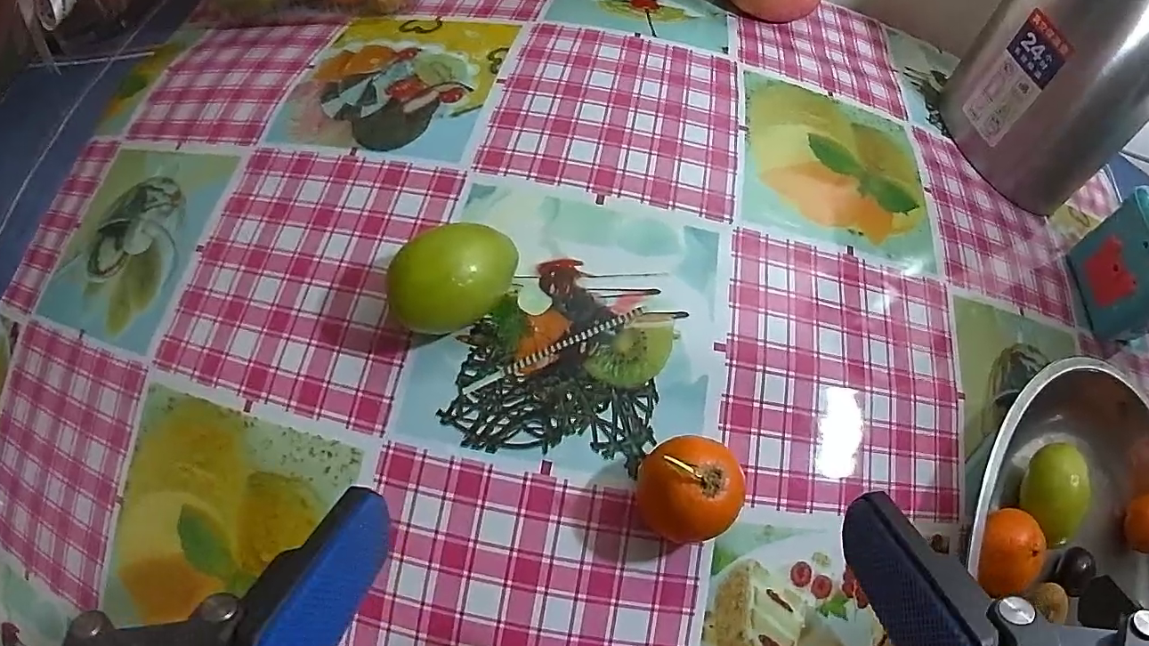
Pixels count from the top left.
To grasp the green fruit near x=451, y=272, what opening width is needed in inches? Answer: 1.9 inches
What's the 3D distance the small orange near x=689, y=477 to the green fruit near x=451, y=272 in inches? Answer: 4.1 inches
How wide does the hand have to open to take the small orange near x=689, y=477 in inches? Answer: 1.4 inches
